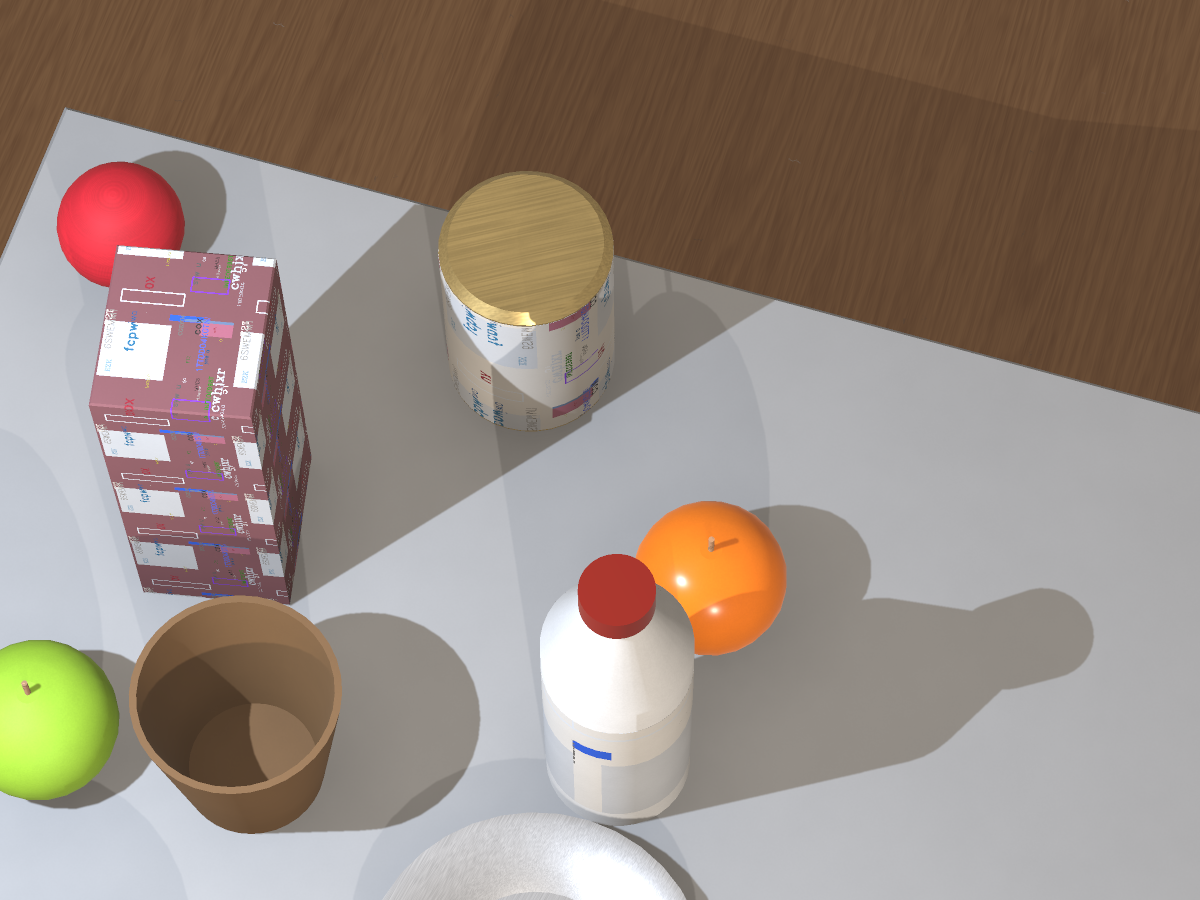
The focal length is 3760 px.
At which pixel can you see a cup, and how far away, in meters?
[239,709], 1.606 meters

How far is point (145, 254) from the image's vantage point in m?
1.49

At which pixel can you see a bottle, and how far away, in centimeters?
[617,693], 146.5 centimeters

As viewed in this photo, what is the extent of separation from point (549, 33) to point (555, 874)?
1.05 m

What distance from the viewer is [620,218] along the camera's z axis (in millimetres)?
2450

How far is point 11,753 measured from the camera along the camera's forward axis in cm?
154.6

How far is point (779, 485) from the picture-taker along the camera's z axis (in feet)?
5.43

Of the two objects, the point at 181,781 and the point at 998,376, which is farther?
the point at 998,376

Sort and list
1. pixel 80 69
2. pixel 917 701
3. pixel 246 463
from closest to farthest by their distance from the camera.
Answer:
pixel 246 463 → pixel 917 701 → pixel 80 69

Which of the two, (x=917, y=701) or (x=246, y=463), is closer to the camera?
(x=246, y=463)

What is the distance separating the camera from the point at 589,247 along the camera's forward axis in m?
1.58

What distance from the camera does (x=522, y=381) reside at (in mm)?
1617

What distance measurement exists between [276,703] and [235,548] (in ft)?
0.24

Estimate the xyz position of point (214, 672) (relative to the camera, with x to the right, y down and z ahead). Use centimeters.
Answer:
(-16.2, 9.3, 158.0)

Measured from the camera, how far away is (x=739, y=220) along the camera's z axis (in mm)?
2449

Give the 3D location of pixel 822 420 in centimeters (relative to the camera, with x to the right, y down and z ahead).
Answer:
(9.9, -1.3, 166.8)

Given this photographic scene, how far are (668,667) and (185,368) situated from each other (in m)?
0.22

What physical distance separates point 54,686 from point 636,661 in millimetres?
257

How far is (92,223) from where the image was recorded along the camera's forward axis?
1.65 meters
